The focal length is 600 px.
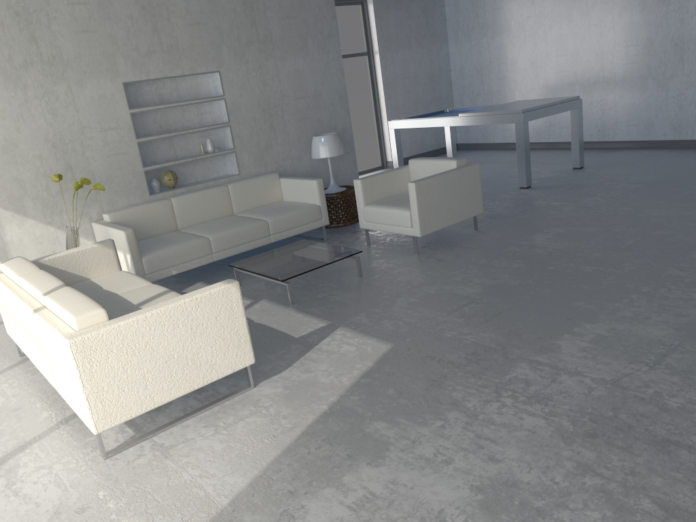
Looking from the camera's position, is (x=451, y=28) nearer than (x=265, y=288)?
No

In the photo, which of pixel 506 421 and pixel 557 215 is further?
pixel 557 215

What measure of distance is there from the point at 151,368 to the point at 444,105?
27.2ft

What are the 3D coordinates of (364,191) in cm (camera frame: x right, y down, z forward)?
(14, -60, 521)

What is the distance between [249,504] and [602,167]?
631cm

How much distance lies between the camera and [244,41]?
578cm

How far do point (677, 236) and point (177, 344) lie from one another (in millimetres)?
3616

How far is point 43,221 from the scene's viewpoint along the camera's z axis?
489 centimetres

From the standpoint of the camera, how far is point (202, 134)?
5.87 meters

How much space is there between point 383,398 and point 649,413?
1111mm

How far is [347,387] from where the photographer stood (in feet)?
9.68

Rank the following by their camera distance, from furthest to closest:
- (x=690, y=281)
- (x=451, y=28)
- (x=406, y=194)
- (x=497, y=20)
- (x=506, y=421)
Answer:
(x=451, y=28), (x=497, y=20), (x=406, y=194), (x=690, y=281), (x=506, y=421)

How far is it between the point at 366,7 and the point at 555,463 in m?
8.01

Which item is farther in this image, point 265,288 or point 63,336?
point 265,288

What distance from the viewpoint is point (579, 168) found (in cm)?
725

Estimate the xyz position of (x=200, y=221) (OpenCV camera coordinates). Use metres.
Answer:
(-1.35, -0.36, 5.49)

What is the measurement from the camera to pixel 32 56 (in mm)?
4677

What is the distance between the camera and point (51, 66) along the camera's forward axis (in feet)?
15.7

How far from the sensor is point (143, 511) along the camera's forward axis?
226 centimetres

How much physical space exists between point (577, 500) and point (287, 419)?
1280mm

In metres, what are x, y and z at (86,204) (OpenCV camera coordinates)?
(-2.20, -0.48, 5.08)

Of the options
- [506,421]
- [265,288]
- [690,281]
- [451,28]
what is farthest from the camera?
[451,28]

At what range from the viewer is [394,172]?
213 inches
